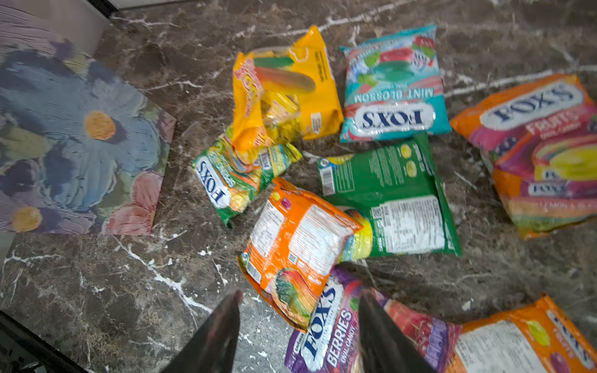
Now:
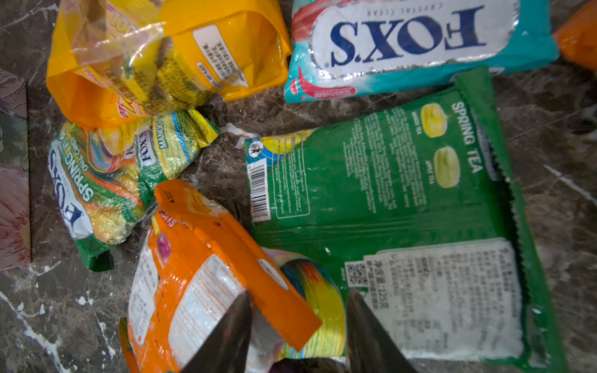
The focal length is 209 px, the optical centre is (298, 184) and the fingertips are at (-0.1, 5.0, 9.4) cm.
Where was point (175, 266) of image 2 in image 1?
[294, 210]
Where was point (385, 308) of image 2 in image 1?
[389, 226]
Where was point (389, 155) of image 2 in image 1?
[388, 164]
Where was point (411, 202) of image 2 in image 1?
[398, 182]
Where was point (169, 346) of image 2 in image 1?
[288, 251]
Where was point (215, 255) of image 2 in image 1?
[314, 204]
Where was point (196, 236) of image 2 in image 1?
[305, 196]
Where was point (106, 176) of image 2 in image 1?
[244, 174]
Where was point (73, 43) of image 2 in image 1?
[261, 116]
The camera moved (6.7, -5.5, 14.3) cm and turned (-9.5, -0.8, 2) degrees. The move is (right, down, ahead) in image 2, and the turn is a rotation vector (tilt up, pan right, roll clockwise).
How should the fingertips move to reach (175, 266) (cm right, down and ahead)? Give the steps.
Match in image 1: (294, 210)
Lens distortion: small
Without the rotation = (294, 210) rotated by (9.5, 0.8, -2) degrees = (297, 175)
Parallax in x = 297 - 175 = 122 px
Pixels from centre = 297 - 298 = -1 px
Depth = (focal length × move right - pixels from centre × move ahead) / parallax = (209 × 6.7 - (-1) × 14.3) / 122 = (1400.3 - (-14.3)) / 122 = 1414.6 / 122 = 11.6 cm
Right of the camera ≈ -6.8 cm
Down from the camera ≈ 4.3 cm
From the fingertips = (right, down, depth) - fingertips = (-6.8, 4.3, 11.6) - (-0.1, 5.0, 9.4) = (-6.7, -0.7, 2.2) cm
Between the fingers? no
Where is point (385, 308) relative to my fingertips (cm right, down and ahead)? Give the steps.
Match in image 1: (389, 226)
Lens distortion: small
Without the rotation = (389, 226) rotated by (9.5, 0.8, -2) degrees = (392, 188)
Parallax in y = 188 - 308 = -120 px
Pixels from centre = 188 - 184 = 4 px
Depth = (focal length × move down - pixels from centre × move ahead) / parallax = (209 × (-5.5) - 4 × 14.3) / (-120) = (-1149.5 - 57.2) / (-120) = -1206.7 / (-120) = 10.1 cm
Right of the camera ≈ 4.2 cm
Down from the camera ≈ 5.6 cm
From the fingertips = (right, down, depth) - fingertips = (4.2, 5.6, 10.1) - (-0.1, 5.0, 9.4) = (4.3, 0.6, 0.7) cm
Between the fingers? maybe
